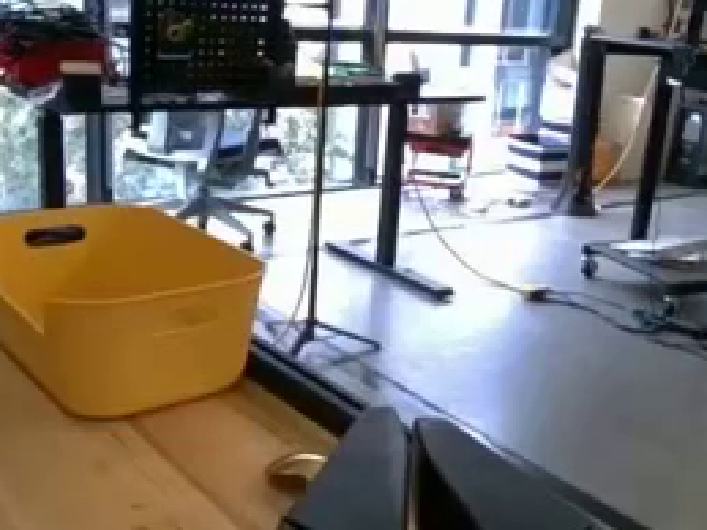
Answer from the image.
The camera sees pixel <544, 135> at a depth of 4.90 m.
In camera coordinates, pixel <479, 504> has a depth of 0.08 m.
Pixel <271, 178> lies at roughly 3.93 m from the camera.
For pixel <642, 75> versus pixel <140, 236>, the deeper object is pixel <642, 75>.
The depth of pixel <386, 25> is 4.56 m.
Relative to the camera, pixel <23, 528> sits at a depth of 0.41 m.
